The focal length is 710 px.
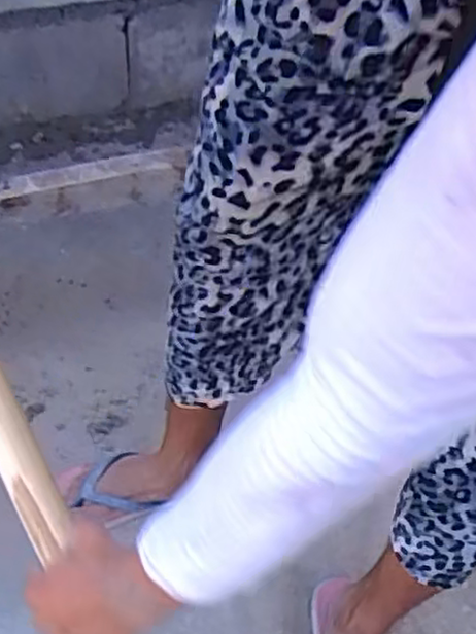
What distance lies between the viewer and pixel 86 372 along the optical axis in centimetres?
114.1

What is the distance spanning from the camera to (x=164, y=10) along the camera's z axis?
67.74 inches

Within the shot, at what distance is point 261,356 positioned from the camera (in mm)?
792

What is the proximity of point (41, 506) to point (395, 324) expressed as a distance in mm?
318

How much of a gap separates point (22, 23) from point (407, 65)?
1277 mm

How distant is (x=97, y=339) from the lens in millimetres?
1214

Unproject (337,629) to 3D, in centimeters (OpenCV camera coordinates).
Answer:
(11.4, 35.2, 77.4)

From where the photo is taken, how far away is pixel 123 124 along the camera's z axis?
1.77 metres

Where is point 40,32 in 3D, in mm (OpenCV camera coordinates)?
(-421, -575, 1601)

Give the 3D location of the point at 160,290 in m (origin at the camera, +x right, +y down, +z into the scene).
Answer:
(-0.141, -0.039, 1.288)

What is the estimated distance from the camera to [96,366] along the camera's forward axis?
1.16 metres

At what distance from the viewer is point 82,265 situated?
4.439ft

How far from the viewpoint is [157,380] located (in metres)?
1.14

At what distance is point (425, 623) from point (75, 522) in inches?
22.98

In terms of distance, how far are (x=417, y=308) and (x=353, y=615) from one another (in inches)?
24.30

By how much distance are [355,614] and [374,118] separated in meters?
0.49

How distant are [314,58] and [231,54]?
2.77 inches

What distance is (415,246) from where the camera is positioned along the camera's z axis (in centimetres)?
22.9
